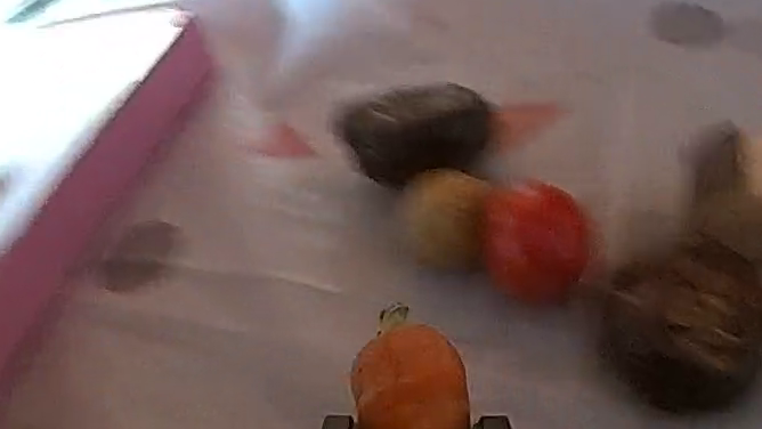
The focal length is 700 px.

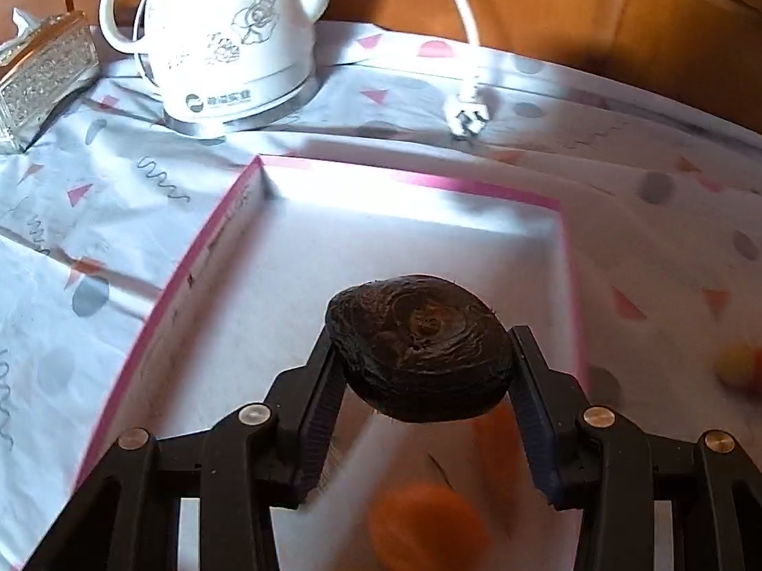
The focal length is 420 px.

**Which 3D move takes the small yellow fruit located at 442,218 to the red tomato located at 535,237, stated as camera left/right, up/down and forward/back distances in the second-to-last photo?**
0.9 in to the right, 0.2 in down, 0.4 in back.

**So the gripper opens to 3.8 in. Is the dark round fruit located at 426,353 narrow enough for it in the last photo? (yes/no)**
Yes.

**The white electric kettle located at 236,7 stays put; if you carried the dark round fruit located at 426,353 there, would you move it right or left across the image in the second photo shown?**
Left.

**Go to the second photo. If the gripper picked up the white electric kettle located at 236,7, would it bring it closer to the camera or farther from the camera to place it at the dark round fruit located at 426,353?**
Closer.

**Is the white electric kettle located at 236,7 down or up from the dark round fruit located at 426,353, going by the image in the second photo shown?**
Up.

